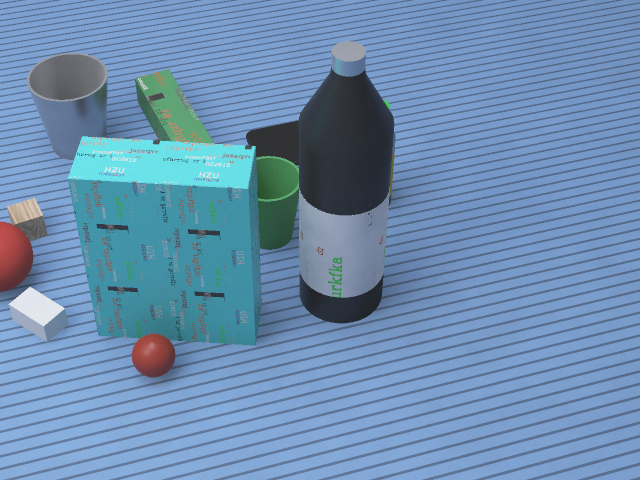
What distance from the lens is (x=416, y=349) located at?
1.160 metres

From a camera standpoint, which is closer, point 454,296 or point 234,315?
point 234,315

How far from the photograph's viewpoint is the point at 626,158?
1.371 metres

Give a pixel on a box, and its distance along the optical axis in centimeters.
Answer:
(170, 238), 105.9 centimeters

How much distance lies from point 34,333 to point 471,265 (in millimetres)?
468

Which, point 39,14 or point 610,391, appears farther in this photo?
point 39,14

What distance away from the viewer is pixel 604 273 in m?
1.237

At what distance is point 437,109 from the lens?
1434mm

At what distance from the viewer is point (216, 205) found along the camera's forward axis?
102.4 centimetres

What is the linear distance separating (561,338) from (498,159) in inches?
11.01

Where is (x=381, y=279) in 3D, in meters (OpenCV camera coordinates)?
(0.063, 0.041, 1.178)

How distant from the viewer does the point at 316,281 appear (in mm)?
1151

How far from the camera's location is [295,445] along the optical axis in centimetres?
107.6

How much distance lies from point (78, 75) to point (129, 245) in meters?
0.368

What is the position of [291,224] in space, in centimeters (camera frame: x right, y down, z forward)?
(-3.1, -1.7, 124.3)

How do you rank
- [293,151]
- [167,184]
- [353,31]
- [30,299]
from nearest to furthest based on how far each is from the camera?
[167,184]
[30,299]
[293,151]
[353,31]

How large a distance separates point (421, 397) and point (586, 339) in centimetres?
18.9

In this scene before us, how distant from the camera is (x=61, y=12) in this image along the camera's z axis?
62.01 inches
